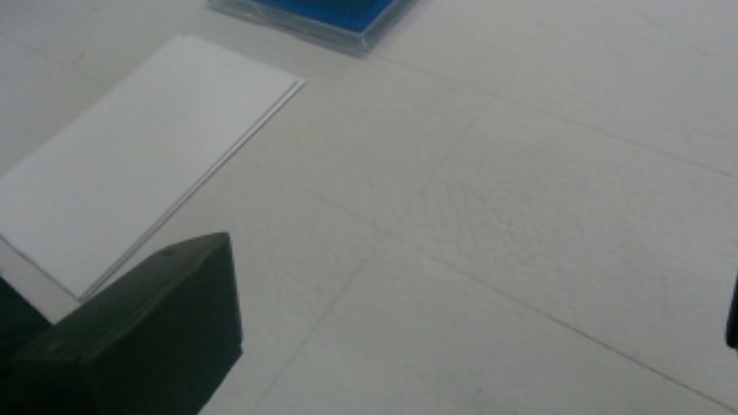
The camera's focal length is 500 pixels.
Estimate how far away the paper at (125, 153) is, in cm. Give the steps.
Real size: about 15.3 cm
Edge pixels: (25, 256), (228, 50)
Apparent size = sqrt((228 - 25)^2 + (256 - 50)^2) = 289 px
Depth = focal length * real size / apparent size = 500 * 15.3 / 289 = 26.5 cm
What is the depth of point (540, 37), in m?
0.270
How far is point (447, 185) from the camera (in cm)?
22.3
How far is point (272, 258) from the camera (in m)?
0.214
